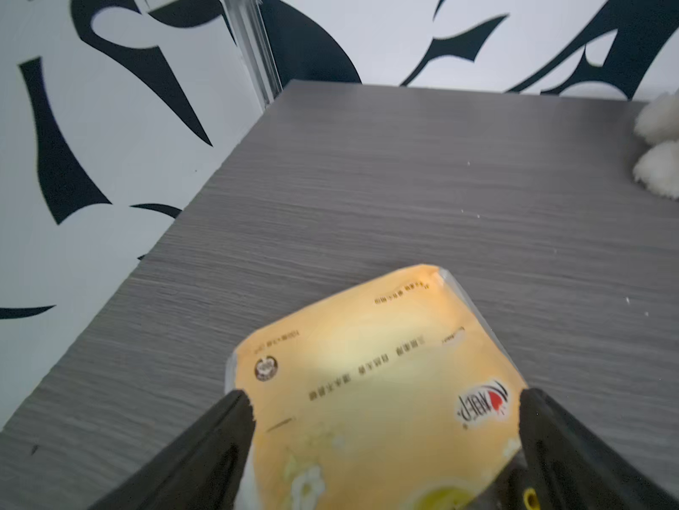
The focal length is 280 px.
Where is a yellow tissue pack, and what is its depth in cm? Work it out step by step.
Location: (382, 383)
Edges: (226, 387), (524, 387)
Span in the image = 524 − 226 = 298 px
Real span ≈ 13.9 cm
Depth = focal length × real span ÷ span in the image = 280 × 13.9 ÷ 298 = 13.1 cm
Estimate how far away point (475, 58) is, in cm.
38.4
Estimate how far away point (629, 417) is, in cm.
15.9
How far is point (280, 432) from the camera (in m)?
0.12
